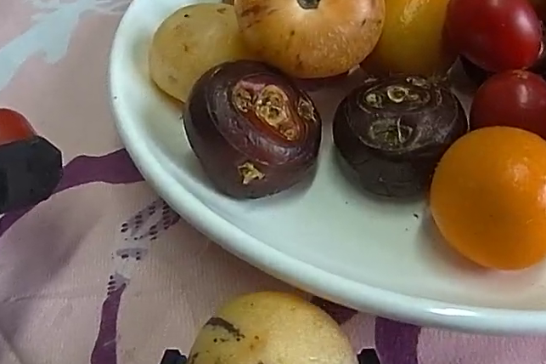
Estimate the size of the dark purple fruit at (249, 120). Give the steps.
Real size ≈ 4.0 cm
Edges: (218, 65), (287, 187)
Size in the image = √((287 - 218)² + (187 - 65)²) = 140 px
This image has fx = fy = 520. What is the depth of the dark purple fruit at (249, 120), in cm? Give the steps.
Depth = focal length · real size / size in the image = 520 · 4.0 / 140 = 14.9 cm
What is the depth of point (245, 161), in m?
0.14
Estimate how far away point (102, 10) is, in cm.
25.6
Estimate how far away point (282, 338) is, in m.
0.10
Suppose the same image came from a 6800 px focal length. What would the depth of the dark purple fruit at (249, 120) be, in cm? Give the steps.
Depth = focal length · real size / size in the image = 6800 · 4.0 / 140 = 194.3 cm
